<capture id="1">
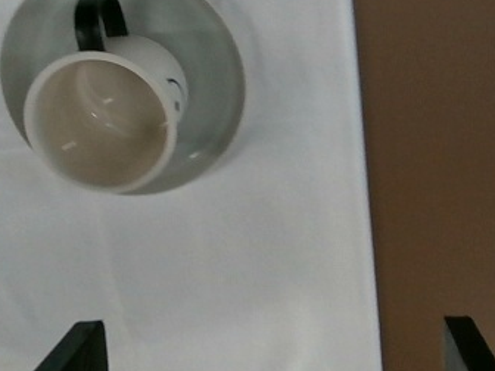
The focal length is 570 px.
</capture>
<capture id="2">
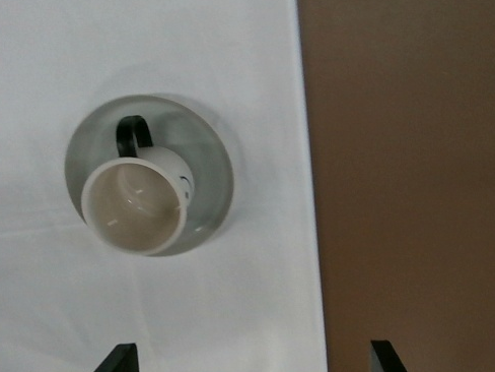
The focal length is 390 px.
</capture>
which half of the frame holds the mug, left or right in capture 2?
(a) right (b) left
b
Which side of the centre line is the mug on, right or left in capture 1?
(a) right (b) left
b
